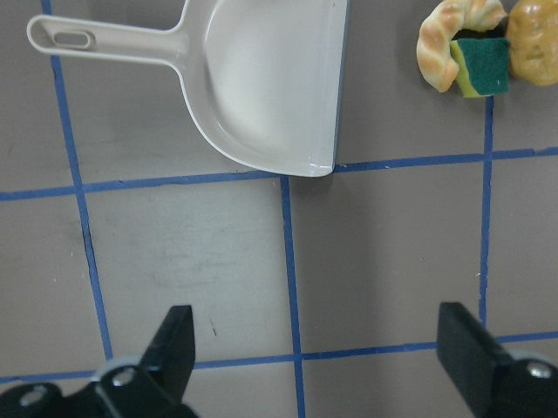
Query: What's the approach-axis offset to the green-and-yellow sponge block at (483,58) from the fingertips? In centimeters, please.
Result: 30.7
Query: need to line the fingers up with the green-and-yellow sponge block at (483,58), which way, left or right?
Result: right
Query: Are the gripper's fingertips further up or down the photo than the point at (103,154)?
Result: down
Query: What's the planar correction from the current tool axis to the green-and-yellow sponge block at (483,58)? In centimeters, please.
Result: 18.9 right / 13.7 up
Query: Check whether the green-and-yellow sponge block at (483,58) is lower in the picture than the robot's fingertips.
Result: no
